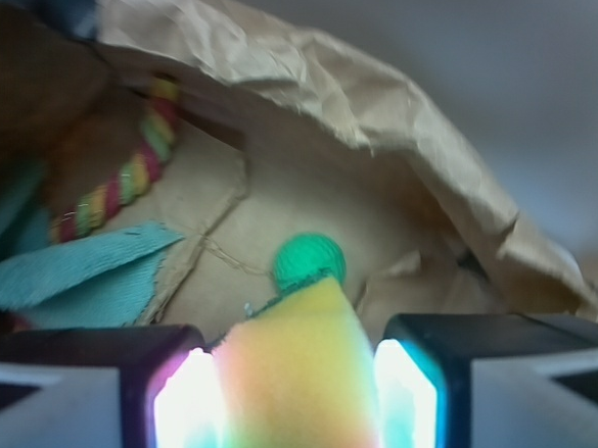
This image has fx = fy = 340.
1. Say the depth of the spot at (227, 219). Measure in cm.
Measured from the camera, the spot at (227, 219) is 21.8 centimetres away.
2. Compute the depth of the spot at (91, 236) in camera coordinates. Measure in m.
Measured from the camera, the spot at (91, 236) is 0.172 metres away.
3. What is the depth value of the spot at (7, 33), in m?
The z-distance from the camera to the spot at (7, 33) is 0.107 metres.
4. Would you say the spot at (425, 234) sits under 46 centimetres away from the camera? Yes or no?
yes
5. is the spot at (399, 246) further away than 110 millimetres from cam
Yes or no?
yes
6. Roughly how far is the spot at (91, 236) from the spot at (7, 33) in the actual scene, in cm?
A string stretched from the spot at (91, 236) to the spot at (7, 33) would measure 10.1 centimetres.
